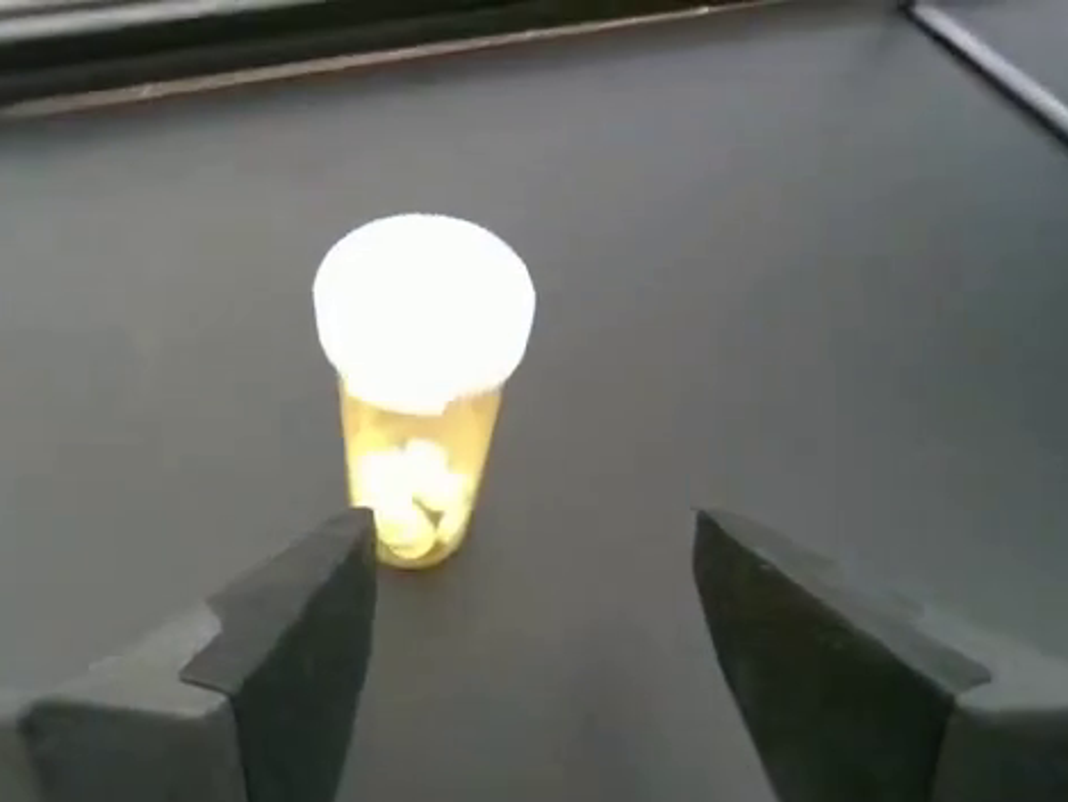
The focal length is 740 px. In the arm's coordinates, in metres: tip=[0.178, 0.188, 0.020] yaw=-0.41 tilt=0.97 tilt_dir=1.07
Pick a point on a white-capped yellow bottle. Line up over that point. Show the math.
White-capped yellow bottle: pixel (424, 288)
Going straight down, the gripper lands at: (493, 617)
Offset right in the image: about -0.018 m
Offset up in the image: about 0.021 m
Image right, in the arm's axes = (cos(yaw), sin(yaw)) = (cos(-0.41), sin(-0.41)) = (0.917, -0.399)
Image up, in the arm's axes = (-sin(yaw), cos(yaw)) = (0.399, 0.917)
Move = offset right * image right + offset up * image up = -0.018 * (0.917, -0.399) + 0.021 * (0.399, 0.917) = (-0.008, 0.026) m
Goal = tip + move = (0.178, 0.188) + (-0.008, 0.026) = (0.170, 0.214) m
Distance to move = sqrt((-0.008)^2 + 0.026^2) = 0.027 m
Lined up before the move (within 0.02 m)? 0.027 >= 0.02, so no
